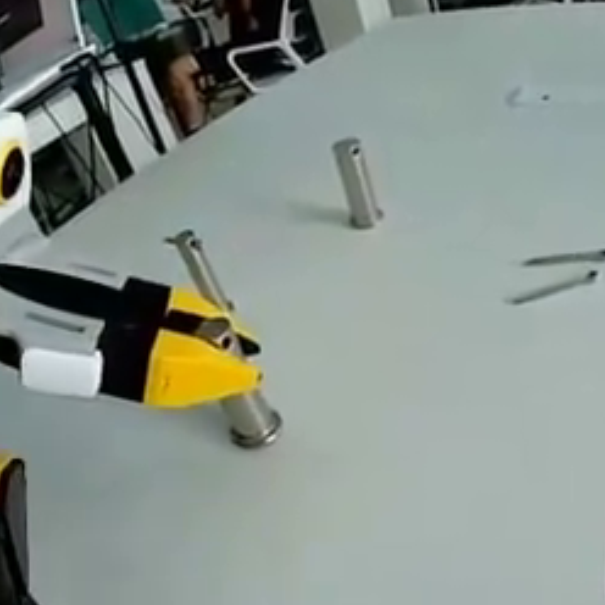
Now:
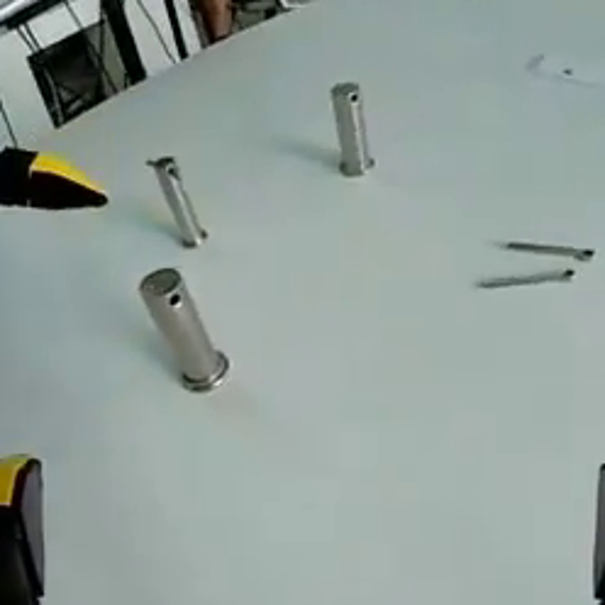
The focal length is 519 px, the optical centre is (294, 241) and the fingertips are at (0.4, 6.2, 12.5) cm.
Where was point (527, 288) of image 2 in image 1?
[552, 298]
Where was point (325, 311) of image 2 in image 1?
[364, 354]
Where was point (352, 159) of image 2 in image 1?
[361, 213]
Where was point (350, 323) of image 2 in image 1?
[390, 361]
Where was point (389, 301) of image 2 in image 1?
[424, 334]
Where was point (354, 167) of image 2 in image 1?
[365, 219]
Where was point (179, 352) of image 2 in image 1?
[228, 413]
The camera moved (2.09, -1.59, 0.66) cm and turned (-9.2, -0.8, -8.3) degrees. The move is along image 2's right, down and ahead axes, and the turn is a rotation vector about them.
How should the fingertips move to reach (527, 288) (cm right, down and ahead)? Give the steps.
Match in image 1: (552, 298)
Lens distortion: too large to triangulate
Depth ≈ 25.3 cm
Right of the camera ≈ 12.2 cm
Down from the camera ≈ 2.5 cm
From the fingertips = (right, down, depth) − fingertips = (12.2, 2.5, 25.3) − (0.4, 6.2, 12.5) = (11.8, -3.7, 12.8) cm
Between the fingers? no
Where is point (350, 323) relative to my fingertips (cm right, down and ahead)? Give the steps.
Match in image 1: (390, 361)
Lens distortion: small
With the camera's turn undone = (390, 361) rotated by (9.2, 0.8, 8.3) degrees = (383, 289)
Parallax in y = 289 − 323 = -34 px
Pixels from centre = 289 − 241 = 48 px
Depth = (focal length × move down − pixels from centre × move ahead) ÷ parallax = (519 × (-1.59) − 48 × 0.66) ÷ (-34) = (-825.21 − 31.68) ÷ (-34) = -856.89 ÷ (-34) = 25.2 cm
Right of the camera = (x − centre x) × depth ÷ focal length = (350 − 294) × 25.2 ÷ 519 = 2.7 cm
Down from the camera = (y − centre y) × depth ÷ focal length = (323 − 241) × 25.2 ÷ 519 = 4.0 cm
From the fingertips = (right, down, depth) − fingertips = (2.7, 4.0, 25.2) − (0.4, 6.2, 12.5) = (2.3, -2.2, 12.7) cm
Between the fingers? no
